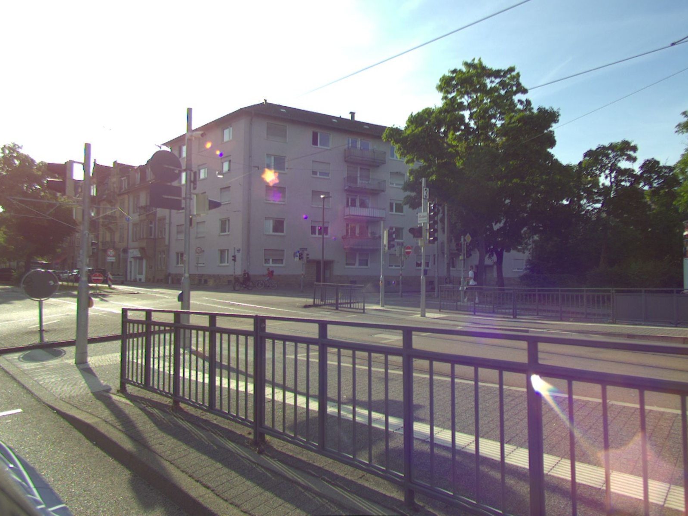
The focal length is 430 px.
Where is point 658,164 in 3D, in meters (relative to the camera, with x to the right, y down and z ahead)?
(15.31, -4.43, 20.19)

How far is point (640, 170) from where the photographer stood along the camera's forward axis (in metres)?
21.6

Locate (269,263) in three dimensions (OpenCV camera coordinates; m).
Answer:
(-6.85, 0.48, 40.06)

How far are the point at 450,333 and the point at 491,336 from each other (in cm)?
105

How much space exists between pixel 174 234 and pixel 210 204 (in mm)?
42777

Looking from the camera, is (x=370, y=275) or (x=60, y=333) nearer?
(x=60, y=333)

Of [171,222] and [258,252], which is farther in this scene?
[171,222]

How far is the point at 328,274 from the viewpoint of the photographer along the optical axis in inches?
1693

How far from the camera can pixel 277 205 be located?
4049cm

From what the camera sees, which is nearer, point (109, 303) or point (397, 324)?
point (397, 324)

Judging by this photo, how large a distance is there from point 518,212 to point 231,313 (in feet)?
65.8

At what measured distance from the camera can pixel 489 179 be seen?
66.4 feet

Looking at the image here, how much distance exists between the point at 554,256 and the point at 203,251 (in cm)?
3226

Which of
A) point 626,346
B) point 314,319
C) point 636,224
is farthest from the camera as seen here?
point 636,224

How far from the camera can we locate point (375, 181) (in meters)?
45.1

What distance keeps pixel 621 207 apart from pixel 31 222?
4563cm

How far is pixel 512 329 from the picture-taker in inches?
451

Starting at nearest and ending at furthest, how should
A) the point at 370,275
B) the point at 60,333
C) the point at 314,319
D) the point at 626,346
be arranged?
the point at 626,346
the point at 60,333
the point at 314,319
the point at 370,275

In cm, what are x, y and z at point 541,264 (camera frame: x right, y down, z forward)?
(1578, 48, 3360)

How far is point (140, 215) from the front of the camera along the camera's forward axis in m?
54.9

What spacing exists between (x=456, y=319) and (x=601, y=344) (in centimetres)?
546

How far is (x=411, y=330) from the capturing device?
12.1 metres

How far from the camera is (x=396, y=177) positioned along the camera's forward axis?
46.4 meters
